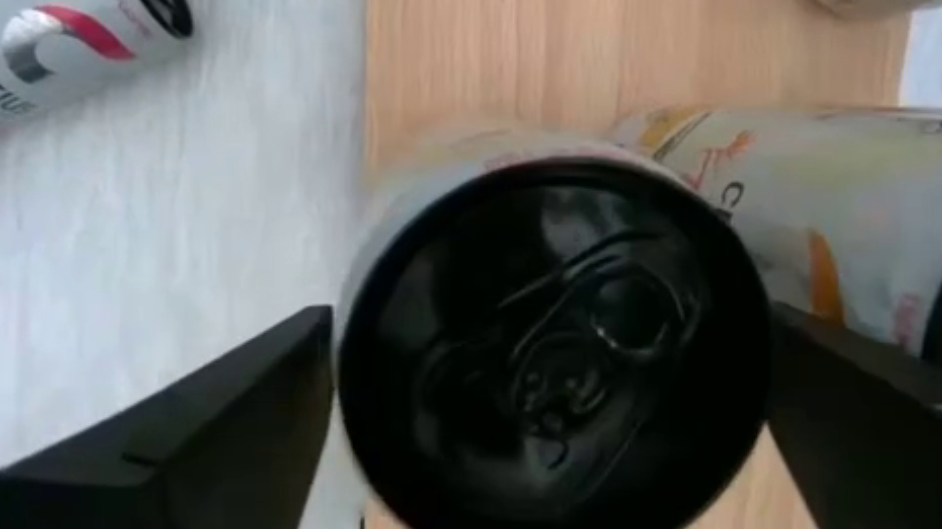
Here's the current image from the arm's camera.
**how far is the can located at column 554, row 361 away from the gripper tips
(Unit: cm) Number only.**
1.6

